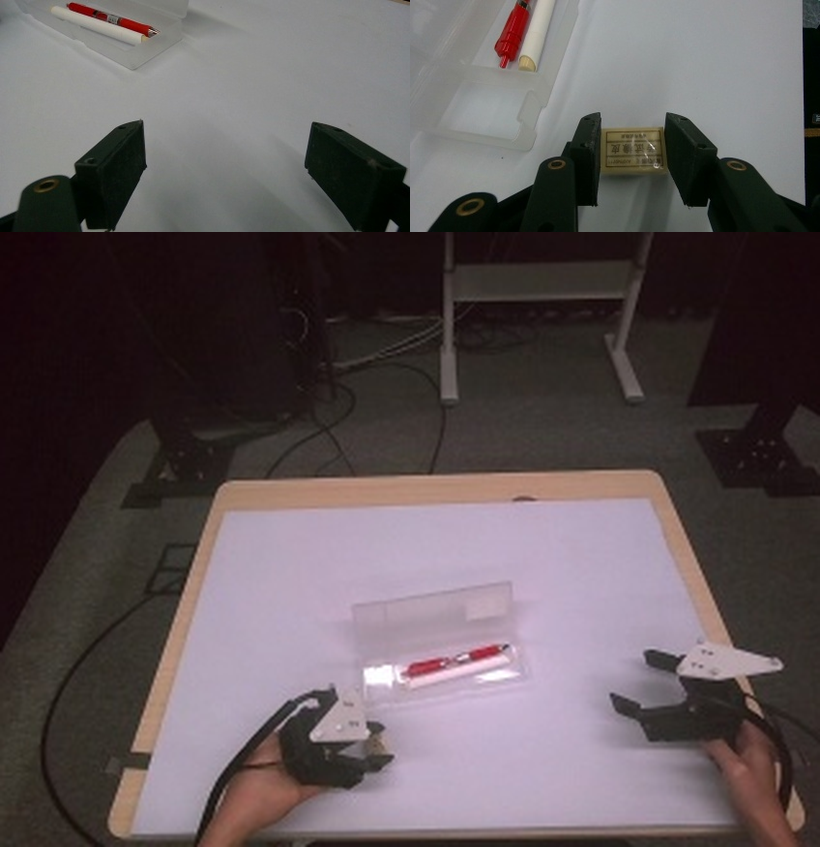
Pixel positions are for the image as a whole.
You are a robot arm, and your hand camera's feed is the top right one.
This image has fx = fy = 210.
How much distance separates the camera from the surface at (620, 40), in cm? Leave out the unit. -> 15.1
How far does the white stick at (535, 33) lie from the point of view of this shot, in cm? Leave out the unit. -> 14.5
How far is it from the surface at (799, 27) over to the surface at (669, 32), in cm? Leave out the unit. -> 8.9
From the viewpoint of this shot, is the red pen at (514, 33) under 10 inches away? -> Yep.
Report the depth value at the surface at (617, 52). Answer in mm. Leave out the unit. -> 147
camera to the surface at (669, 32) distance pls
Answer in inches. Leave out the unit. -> 6.0
